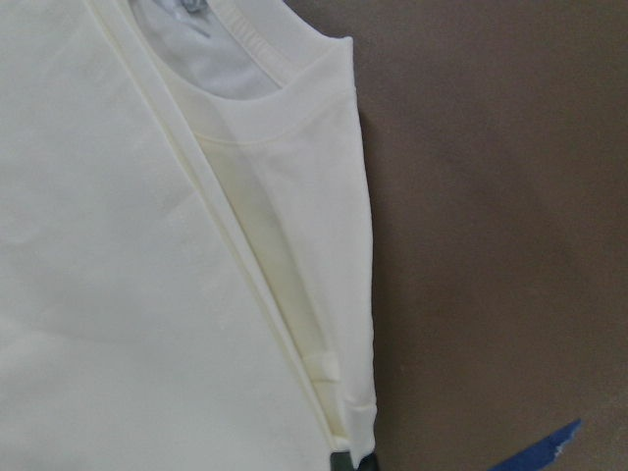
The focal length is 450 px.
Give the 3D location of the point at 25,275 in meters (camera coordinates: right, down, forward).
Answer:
(-0.158, 0.022, 0.246)

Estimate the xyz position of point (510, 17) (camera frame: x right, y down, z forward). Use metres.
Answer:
(0.088, -0.097, 0.203)

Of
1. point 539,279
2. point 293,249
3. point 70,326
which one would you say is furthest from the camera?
point 70,326

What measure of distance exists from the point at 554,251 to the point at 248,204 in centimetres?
13.9

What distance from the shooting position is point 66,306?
25.1cm

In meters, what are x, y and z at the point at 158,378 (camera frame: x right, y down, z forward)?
(-0.086, 0.079, 0.249)

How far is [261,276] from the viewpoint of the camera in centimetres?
23.0

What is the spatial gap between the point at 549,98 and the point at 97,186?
0.221 m

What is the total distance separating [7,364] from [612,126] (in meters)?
0.325

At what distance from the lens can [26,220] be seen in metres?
0.243

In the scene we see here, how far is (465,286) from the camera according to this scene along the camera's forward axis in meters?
0.200

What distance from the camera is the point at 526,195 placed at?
7.78 inches

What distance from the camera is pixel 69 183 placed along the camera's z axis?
23.9 centimetres

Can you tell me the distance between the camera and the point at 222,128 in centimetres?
22.3

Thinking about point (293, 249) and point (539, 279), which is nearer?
point (539, 279)

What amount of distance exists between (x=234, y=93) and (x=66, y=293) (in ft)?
0.467

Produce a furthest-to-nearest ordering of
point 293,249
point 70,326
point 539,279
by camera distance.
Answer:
point 70,326 > point 293,249 > point 539,279

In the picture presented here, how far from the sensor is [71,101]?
24.0 cm

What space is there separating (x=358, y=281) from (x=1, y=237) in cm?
19.4

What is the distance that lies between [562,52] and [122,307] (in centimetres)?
24.9

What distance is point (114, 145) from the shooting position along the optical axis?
0.234m

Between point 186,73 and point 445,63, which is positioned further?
point 186,73

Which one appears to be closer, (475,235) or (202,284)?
(475,235)
